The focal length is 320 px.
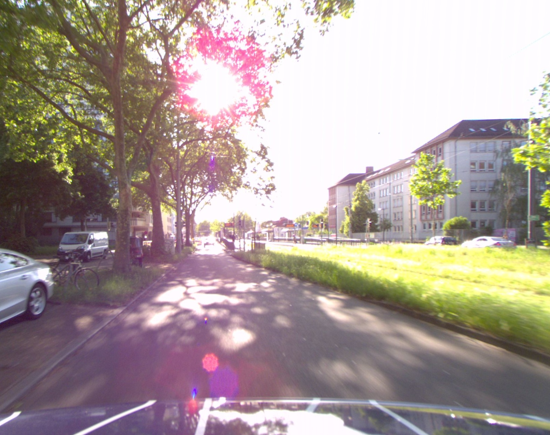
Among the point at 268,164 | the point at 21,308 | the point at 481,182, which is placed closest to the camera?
the point at 21,308

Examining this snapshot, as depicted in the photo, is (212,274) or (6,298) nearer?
(6,298)

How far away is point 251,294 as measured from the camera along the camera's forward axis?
8886mm

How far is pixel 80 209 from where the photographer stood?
32.9 meters

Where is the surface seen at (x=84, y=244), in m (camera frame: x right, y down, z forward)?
(-13.01, 1.75, 19.49)

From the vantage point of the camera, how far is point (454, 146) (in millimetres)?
60578

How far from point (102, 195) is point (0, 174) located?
17480 millimetres

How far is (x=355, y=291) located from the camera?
8.62 meters

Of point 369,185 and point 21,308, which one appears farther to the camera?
point 369,185

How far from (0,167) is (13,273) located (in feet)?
78.6

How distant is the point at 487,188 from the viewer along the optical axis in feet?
202

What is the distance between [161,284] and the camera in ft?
34.7

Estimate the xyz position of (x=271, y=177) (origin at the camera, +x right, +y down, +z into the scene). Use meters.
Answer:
(-0.57, -2.84, 23.69)

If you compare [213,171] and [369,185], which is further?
[369,185]

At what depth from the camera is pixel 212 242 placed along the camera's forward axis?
5203 cm

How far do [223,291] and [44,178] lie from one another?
21.8 meters

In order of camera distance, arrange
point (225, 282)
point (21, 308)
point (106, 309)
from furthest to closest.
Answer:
1. point (225, 282)
2. point (106, 309)
3. point (21, 308)

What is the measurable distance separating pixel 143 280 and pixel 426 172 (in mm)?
24626

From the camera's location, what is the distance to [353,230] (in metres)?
83.8

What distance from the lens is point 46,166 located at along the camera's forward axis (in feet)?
72.4

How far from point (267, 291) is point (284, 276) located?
2.95 metres

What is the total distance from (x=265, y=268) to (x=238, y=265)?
2.21 m

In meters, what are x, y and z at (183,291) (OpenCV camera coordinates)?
(-2.90, 2.30, 9.47)
